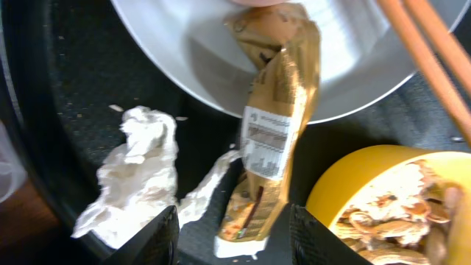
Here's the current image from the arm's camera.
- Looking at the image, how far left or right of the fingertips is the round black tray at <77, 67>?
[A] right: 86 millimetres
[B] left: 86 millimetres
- [B]
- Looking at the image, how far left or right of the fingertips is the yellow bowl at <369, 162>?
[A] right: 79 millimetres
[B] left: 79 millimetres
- [A]
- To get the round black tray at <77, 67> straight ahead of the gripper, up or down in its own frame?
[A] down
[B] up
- [B]
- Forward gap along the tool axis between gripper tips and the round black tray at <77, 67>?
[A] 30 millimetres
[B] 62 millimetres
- [B]
